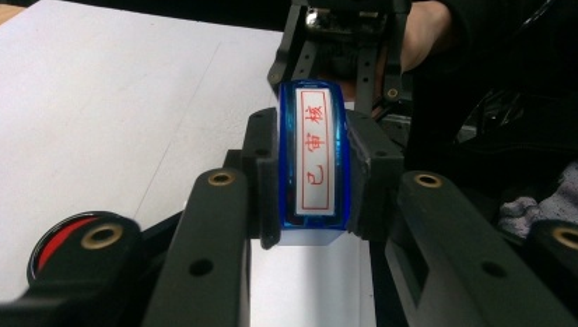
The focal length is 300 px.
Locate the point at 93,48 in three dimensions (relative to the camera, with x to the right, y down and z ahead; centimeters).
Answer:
(-26.7, -15.7, 40.8)

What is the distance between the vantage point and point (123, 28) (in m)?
0.450

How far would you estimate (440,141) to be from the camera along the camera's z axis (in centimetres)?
43.2

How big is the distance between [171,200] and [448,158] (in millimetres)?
348

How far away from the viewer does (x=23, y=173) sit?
0.269m

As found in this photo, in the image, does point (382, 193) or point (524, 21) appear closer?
point (382, 193)

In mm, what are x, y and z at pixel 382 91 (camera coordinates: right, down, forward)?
(54, -41, 174)

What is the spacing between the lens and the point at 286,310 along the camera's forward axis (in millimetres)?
217

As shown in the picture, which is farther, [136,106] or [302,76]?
[136,106]

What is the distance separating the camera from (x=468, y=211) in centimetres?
6.7

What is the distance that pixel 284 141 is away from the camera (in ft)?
0.329

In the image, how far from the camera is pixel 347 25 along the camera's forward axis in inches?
7.28

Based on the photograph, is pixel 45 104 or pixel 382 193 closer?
pixel 382 193

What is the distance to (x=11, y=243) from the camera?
0.746ft

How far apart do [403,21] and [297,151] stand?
133mm

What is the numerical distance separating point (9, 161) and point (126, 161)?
0.103 metres

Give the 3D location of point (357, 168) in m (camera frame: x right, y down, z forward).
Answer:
(0.021, 0.001, 0.092)

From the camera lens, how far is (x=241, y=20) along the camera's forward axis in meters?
0.589

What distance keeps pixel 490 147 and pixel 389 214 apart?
35.4 centimetres

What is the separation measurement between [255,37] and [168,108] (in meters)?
0.203

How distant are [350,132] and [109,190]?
24.6cm

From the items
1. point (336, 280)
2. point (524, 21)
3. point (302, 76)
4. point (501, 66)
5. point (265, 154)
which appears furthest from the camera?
point (501, 66)

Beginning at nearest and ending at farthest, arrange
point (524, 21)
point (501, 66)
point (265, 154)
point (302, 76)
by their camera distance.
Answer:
point (265, 154) < point (302, 76) < point (524, 21) < point (501, 66)
